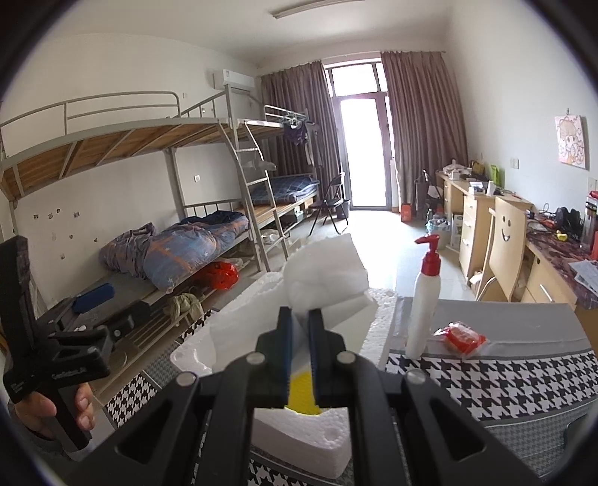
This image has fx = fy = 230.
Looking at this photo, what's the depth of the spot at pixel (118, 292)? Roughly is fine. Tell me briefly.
The depth of the spot at pixel (118, 292) is 122 cm.
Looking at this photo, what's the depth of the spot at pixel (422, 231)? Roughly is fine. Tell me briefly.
The depth of the spot at pixel (422, 231) is 266 cm.
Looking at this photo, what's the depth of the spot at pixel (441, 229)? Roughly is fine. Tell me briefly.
The depth of the spot at pixel (441, 229) is 207 cm.
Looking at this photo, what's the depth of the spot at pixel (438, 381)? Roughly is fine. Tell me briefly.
The depth of the spot at pixel (438, 381) is 26 cm.
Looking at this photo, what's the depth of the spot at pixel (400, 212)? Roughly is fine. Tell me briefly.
The depth of the spot at pixel (400, 212) is 310 cm.
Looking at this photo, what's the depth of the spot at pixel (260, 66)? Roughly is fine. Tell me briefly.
The depth of the spot at pixel (260, 66) is 318 cm.
